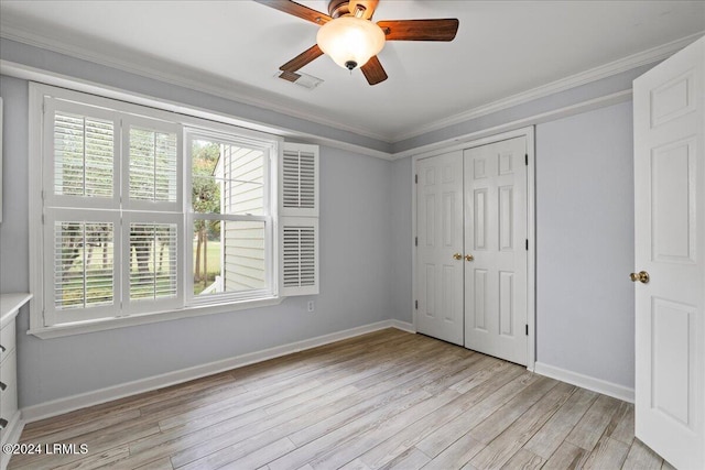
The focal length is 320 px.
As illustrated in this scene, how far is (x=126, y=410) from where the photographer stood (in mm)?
2277

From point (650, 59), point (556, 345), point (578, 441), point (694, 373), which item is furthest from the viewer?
point (556, 345)

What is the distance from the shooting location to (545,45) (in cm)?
224

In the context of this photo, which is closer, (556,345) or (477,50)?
(477,50)

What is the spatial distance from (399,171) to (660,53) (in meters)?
2.59

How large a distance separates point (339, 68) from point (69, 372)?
3.00m

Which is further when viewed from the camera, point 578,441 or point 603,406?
point 603,406

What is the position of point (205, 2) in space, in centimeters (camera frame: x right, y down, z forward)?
(-85, -134, 185)

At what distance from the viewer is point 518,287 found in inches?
121

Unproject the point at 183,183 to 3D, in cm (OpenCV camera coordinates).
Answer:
(-145, -44, 276)

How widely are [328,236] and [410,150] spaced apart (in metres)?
1.48

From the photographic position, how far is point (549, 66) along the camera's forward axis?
251 cm

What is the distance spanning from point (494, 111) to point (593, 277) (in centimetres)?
177

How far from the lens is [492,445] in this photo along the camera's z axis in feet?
6.29

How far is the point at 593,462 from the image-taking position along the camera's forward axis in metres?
1.78

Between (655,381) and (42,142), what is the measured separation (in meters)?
4.11

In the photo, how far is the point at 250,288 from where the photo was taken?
323 cm

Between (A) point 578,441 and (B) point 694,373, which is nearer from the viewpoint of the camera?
(B) point 694,373

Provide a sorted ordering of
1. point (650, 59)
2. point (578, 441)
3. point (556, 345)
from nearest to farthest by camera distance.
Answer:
point (578, 441) < point (650, 59) < point (556, 345)

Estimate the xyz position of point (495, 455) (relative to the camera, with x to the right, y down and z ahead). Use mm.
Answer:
(810, 1251, 1831)

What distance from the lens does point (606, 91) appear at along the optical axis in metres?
2.50

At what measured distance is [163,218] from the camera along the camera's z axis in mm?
2633

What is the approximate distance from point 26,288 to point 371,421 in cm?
245
